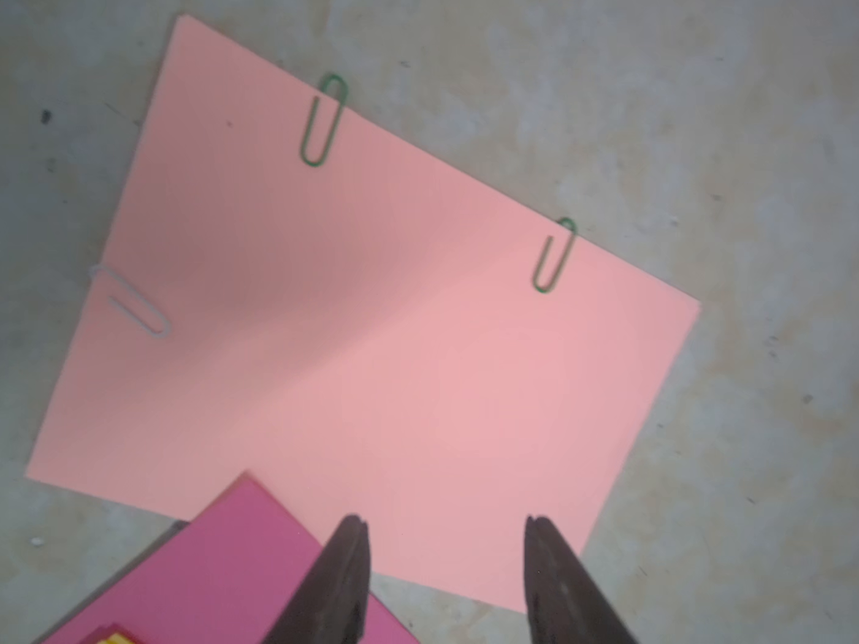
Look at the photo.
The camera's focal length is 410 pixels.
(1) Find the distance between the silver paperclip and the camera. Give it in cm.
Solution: 12.8 cm
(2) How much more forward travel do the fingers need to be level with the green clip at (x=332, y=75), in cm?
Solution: 8.4 cm
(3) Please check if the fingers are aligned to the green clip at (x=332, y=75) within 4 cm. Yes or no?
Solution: no
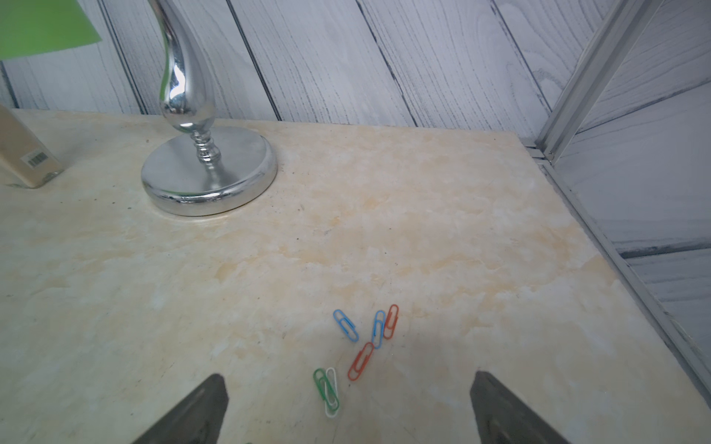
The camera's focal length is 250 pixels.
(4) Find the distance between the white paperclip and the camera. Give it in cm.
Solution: 15.5 cm
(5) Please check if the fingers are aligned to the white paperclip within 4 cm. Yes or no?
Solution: no
